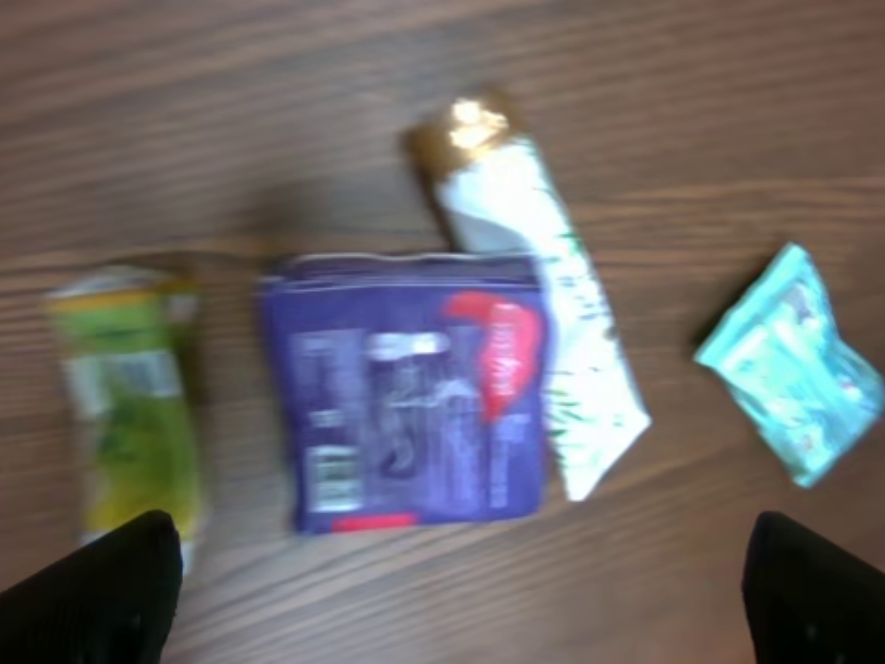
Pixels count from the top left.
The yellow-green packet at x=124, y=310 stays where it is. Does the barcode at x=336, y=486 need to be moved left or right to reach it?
left

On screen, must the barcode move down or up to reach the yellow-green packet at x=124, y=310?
up

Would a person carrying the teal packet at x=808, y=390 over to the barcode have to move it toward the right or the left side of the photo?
left

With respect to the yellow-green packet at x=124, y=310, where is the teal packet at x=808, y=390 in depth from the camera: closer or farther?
farther

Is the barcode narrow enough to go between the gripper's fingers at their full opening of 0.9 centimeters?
no

